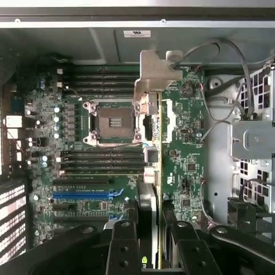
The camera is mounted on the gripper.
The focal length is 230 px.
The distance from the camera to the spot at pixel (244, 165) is 14.1in.
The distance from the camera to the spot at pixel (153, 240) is 5.1in.
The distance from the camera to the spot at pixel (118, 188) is 14.3in.
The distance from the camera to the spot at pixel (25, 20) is 8.4in.
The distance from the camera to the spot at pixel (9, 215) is 12.1in.
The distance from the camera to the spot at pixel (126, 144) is 14.2in.
